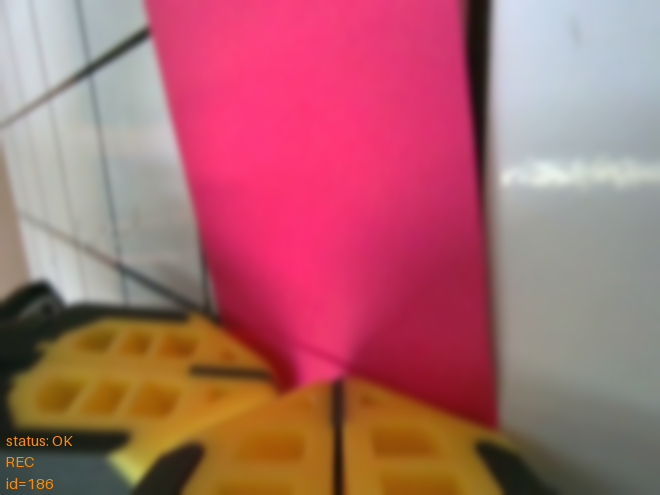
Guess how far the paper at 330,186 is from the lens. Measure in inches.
3.4 in
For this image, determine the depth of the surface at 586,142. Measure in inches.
2.1 in
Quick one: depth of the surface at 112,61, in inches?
6.7 in
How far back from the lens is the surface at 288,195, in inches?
3.8 in
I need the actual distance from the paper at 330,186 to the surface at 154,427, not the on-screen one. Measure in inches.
2.6 in
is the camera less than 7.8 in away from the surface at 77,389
yep
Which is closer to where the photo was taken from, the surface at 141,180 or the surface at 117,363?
the surface at 117,363
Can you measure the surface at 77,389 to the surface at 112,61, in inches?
5.4 in
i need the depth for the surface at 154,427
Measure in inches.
3.5 in
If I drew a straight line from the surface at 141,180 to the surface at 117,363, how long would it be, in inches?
3.6 in
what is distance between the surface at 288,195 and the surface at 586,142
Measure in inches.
2.5 in
